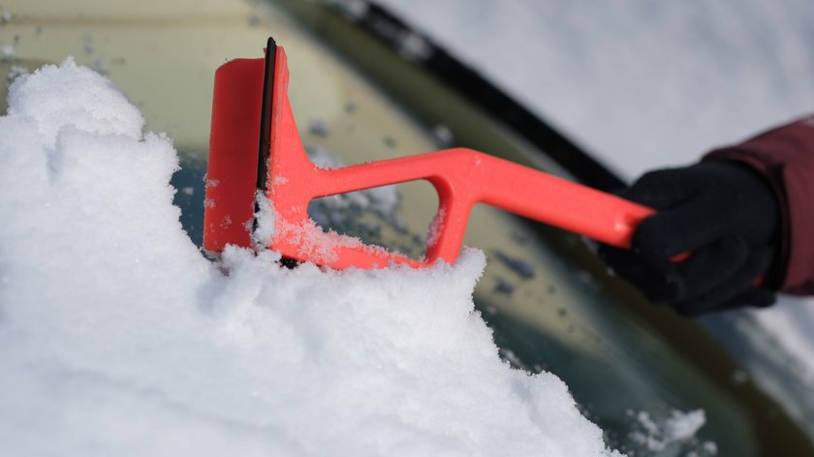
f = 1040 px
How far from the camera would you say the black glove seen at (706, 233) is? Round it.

About 68 cm.

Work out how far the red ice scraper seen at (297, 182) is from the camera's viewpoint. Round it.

About 50 cm.

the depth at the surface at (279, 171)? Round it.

About 49 cm.

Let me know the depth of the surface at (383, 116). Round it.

About 76 cm.

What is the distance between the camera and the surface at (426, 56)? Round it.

About 86 cm.

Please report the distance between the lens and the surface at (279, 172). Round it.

About 49 cm.

